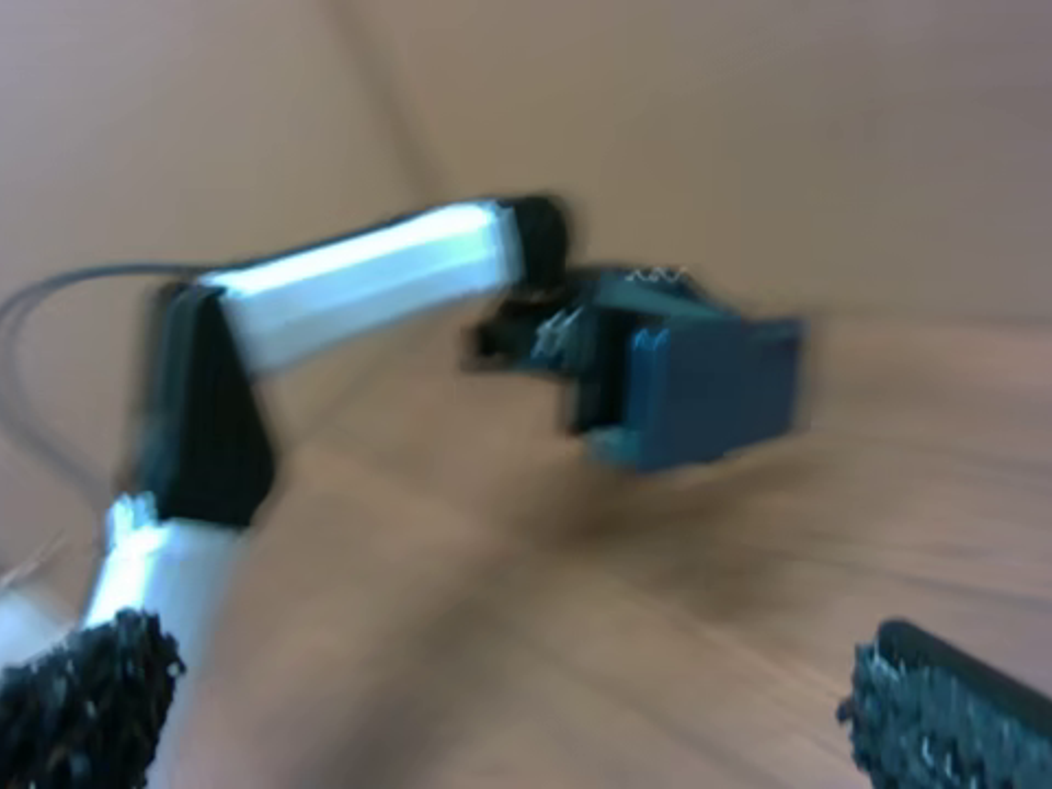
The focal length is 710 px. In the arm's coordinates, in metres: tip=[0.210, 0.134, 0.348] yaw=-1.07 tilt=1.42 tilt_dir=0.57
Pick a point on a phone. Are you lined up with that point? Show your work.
Phone: at (719, 393)
Going straight down, the gripper lands: below the image
Gap right in the image: about 0.040 m
Gap up in the image: about 0.253 m
Image right, in the arm's axes = (cos(yaw), sin(yaw)) = (cos(-1.07), sin(-1.07)) = (0.480, -0.877)
Image up, in the arm's axes = (-sin(yaw), cos(yaw)) = (0.877, 0.480)
Move = gap right * image right + gap up * image up = 0.040 * (0.480, -0.877) + 0.253 * (0.877, 0.480) = (0.241, 0.086) m
New position = tip + move = (0.210, 0.134) + (0.241, 0.086) = (0.451, 0.220) m
Length of the move = sqrt(0.241^2 + 0.086^2) = 0.256 m
Lined up (within 0.02 m)? 0.256 >= 0.02, so no
